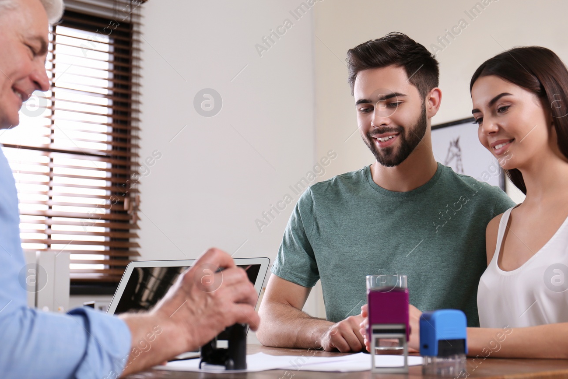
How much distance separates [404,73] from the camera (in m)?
1.84

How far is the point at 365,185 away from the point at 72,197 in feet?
6.19

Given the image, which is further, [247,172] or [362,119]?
[247,172]

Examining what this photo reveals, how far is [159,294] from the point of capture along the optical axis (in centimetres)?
160

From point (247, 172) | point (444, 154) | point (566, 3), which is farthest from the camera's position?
point (247, 172)

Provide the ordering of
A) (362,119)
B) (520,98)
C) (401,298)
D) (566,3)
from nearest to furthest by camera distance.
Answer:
(401,298)
(520,98)
(362,119)
(566,3)

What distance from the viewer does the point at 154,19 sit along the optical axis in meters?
3.51

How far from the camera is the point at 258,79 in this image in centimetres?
382

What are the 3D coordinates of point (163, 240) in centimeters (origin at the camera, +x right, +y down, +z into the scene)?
(-67, 28, 338)

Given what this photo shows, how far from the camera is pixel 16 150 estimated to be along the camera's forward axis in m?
3.03

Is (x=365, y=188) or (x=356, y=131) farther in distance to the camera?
(x=356, y=131)

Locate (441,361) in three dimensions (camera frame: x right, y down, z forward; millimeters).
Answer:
(210, 229, 801)

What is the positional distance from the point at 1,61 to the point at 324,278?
1182 mm

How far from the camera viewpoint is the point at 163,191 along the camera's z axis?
3.40 m

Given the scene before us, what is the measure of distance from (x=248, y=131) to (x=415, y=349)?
9.06 ft

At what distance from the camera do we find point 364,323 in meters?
1.09

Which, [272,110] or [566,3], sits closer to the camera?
[566,3]

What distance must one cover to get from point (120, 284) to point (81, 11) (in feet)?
7.13

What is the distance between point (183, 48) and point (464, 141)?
1702 millimetres

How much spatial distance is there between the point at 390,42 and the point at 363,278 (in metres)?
0.72

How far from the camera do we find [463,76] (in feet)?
10.1

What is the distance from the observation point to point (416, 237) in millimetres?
1711

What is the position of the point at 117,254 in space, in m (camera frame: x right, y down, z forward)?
(-0.88, 0.35, 3.22)
